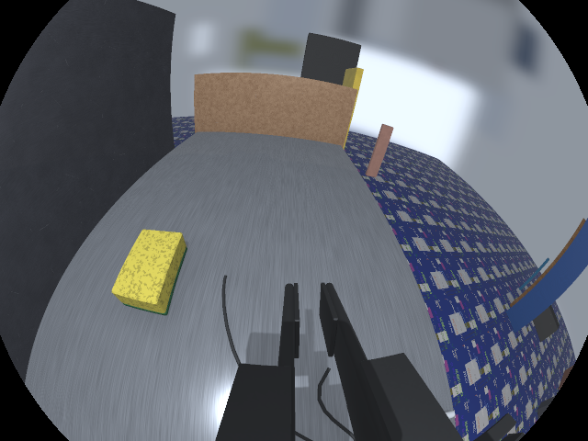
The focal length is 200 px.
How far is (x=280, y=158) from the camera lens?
1.791 ft

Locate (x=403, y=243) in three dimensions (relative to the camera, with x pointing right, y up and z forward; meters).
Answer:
(0.876, -0.180, 1.391)

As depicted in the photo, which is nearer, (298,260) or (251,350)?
(251,350)

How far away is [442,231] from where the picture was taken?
1.608m

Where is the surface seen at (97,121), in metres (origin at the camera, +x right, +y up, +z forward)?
(-0.503, 0.253, 0.273)

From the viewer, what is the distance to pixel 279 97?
0.623m

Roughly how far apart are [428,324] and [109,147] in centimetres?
80.8

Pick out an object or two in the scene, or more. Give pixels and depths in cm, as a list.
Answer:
- sponge (151, 271): 18.2 cm

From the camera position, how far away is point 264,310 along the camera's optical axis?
21.2cm

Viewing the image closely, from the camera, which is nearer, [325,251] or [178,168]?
[325,251]

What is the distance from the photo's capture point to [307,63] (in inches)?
64.78

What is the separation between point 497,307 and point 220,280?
6.885 feet

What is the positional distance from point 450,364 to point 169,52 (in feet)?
6.631

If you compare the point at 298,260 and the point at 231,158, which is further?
the point at 231,158

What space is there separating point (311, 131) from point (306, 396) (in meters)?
0.778

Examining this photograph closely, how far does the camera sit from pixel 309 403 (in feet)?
0.439

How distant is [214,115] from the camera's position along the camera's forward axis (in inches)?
25.57

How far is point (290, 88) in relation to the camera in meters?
0.600
